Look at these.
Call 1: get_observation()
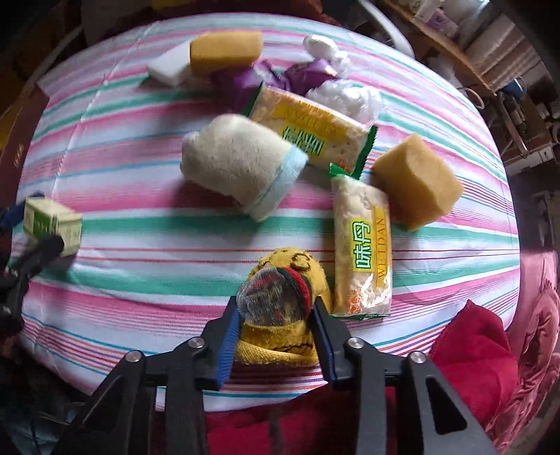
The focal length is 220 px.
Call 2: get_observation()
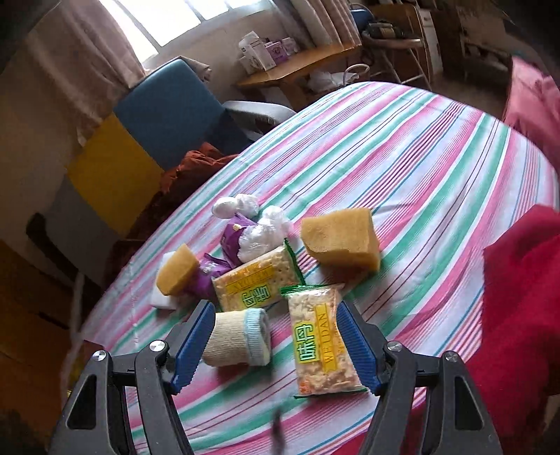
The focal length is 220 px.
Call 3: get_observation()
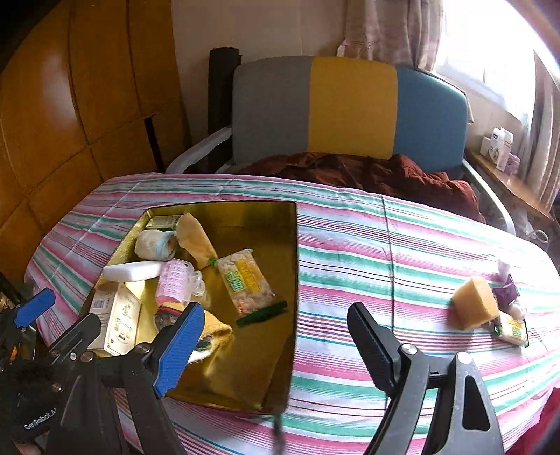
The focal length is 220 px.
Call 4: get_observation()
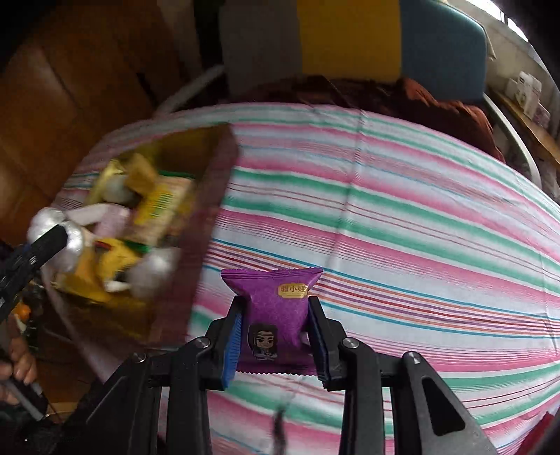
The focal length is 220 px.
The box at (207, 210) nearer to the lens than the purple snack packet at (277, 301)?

No.

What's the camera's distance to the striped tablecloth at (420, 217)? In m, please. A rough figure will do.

~0.21 m.

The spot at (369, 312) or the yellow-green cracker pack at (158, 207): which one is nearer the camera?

The spot at (369, 312).

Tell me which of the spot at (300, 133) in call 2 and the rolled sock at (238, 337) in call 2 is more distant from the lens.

The spot at (300, 133) in call 2.

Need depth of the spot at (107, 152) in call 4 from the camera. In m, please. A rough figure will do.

~0.50 m.

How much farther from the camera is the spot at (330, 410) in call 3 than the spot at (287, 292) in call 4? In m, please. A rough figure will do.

0.06 m.

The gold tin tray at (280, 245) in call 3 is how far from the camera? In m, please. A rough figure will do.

~0.33 m.

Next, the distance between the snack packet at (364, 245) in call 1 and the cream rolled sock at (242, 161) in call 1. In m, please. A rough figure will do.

~0.10 m.

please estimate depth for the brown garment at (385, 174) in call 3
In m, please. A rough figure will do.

~0.65 m.

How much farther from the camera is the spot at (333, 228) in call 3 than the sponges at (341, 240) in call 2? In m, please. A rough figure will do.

0.17 m.

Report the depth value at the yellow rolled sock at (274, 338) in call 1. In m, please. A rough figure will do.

~0.11 m.

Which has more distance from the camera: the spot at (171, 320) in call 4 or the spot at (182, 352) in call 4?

The spot at (171, 320) in call 4.

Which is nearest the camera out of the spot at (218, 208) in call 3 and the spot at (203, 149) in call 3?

The spot at (218, 208) in call 3.

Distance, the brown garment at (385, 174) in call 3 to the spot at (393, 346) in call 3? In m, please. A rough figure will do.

~0.72 m.

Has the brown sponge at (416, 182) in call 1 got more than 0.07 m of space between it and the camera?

Yes.

